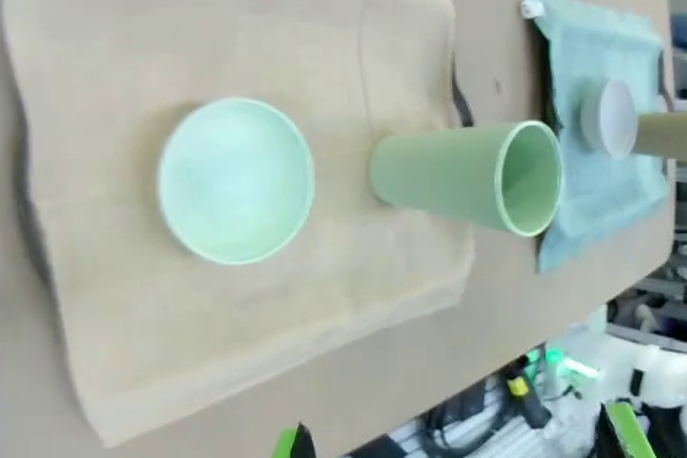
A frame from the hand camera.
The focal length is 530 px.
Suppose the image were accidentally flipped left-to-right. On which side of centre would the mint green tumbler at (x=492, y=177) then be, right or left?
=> left
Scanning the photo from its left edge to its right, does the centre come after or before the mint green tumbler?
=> before
